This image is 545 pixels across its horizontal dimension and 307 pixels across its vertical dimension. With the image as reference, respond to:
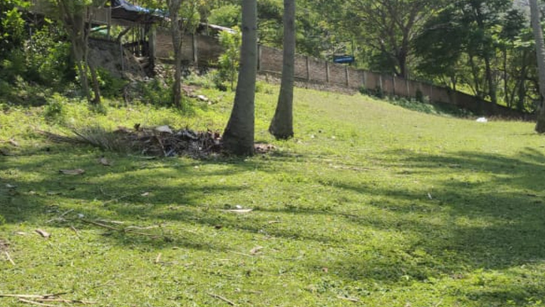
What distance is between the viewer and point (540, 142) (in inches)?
504

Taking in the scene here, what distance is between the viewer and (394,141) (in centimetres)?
1143

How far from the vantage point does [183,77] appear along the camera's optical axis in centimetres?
1701

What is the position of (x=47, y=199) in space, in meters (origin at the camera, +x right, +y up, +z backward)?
(-1.99, -0.41, -4.20)

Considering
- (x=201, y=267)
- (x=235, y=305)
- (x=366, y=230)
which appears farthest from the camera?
(x=366, y=230)

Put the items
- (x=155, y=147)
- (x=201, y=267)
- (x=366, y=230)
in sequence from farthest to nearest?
(x=155, y=147)
(x=366, y=230)
(x=201, y=267)

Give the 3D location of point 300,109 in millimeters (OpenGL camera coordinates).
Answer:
(841, 1396, -15658)

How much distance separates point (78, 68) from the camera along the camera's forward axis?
12.2 m

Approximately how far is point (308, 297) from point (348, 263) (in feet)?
2.11

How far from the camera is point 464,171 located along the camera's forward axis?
748 cm

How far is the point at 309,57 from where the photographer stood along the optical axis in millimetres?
23276

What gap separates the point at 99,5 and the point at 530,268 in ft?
39.0

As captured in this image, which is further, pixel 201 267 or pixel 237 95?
pixel 237 95

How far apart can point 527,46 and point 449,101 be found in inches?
362

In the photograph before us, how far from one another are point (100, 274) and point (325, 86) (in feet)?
71.1

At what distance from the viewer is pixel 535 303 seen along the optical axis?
282 cm

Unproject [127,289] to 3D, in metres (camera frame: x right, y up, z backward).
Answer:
(-0.77, -0.72, -2.56)

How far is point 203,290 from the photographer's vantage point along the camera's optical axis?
2.65 meters

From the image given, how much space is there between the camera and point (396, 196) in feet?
17.8

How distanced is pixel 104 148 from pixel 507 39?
27.1m

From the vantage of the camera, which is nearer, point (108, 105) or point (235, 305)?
point (235, 305)

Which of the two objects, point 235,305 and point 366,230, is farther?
point 366,230

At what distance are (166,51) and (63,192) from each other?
13.0 meters
